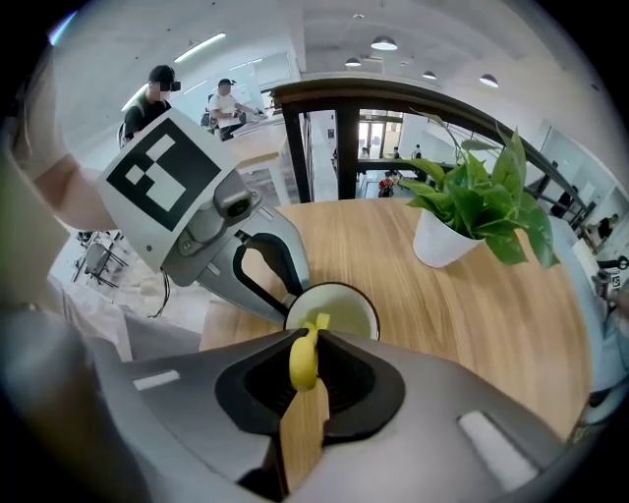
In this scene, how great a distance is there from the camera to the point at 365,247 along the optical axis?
0.271 meters

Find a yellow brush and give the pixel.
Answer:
(305, 359)

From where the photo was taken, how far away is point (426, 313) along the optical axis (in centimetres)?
18.9

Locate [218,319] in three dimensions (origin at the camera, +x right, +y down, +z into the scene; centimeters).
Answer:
(-16.6, 11.2, 22.2)

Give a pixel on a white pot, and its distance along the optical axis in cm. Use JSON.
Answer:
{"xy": [442, 242], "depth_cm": 17.1}

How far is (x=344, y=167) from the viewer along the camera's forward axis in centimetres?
44.2

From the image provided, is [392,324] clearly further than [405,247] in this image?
No

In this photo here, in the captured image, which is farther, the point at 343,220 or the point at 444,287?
the point at 343,220

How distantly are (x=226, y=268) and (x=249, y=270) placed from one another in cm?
17.1

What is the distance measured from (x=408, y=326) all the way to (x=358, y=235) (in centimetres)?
18.5

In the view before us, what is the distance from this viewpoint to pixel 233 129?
1.812m

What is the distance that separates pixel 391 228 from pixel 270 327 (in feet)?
0.964

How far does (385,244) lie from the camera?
26.9 cm

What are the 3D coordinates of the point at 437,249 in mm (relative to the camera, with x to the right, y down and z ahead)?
(187, -10, 187)

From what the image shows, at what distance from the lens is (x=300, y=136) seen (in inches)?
13.85

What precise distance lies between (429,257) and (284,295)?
252 mm

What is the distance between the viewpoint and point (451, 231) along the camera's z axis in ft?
0.488

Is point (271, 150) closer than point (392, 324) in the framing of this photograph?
No

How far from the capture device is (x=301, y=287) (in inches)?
5.97
